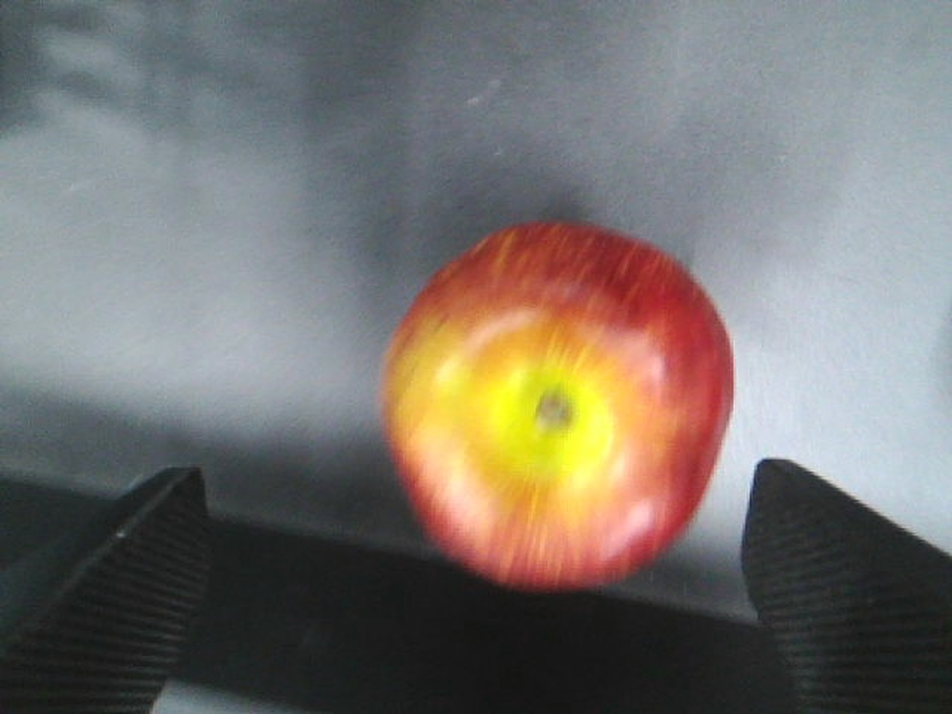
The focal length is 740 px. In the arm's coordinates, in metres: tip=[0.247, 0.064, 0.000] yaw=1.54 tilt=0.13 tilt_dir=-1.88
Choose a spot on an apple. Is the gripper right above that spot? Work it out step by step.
Apple: pixel (558, 406)
Where the gripper would land: (489, 467)
Error right in the image ≈ 0.012 m
Error up in the image ≈ 0.013 m
Image right, in the arm's axes = (cos(yaw), sin(yaw)) = (cos(1.54), sin(1.54)) = (0.031, 1.000)
Image up, in the arm's axes = (-sin(yaw), cos(yaw)) = (-1.000, 0.031)
Move = error right × image right + error up × image up = 0.012 × (0.031, 1.000) + 0.013 × (-1.000, 0.031) = (-0.013, 0.012) m
New position = tip + move = (0.247, 0.064) + (-0.013, 0.012) = (0.234, 0.076) m
Distance to move = √((-0.013)² + 0.012²) = 0.018 m
Lined up (within 0.02 m)? 0.018 < 0.02, so yes
